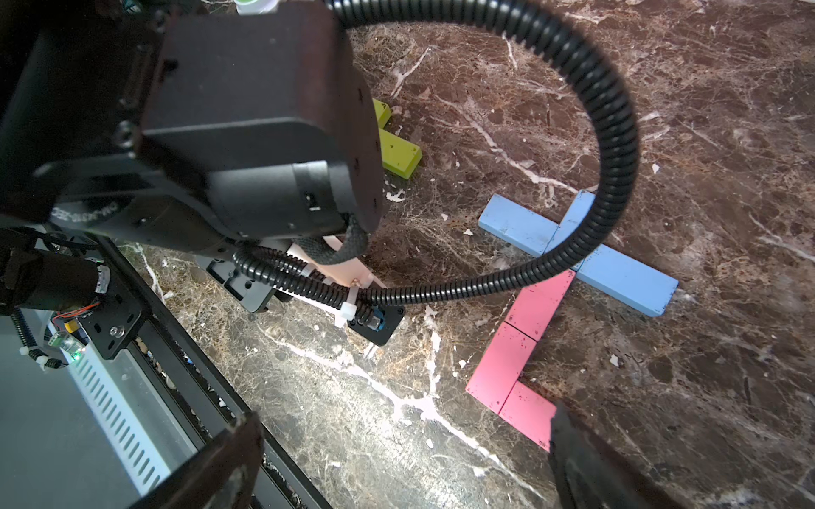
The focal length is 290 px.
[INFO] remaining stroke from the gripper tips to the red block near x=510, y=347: 4.4 inches.
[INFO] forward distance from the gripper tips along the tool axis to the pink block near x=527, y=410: 3.3 inches.
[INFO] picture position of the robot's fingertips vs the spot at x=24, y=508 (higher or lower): Higher.
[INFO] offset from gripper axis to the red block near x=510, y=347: Right: 3.3 inches, then down: 2.8 inches.
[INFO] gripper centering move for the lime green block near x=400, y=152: Left: 0.2 inches, then up: 1.9 inches.
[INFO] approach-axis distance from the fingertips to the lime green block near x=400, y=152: 9.8 inches.
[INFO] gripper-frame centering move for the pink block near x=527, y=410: Right: 3.6 inches, then down: 4.0 inches.
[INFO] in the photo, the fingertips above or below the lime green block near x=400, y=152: Below.
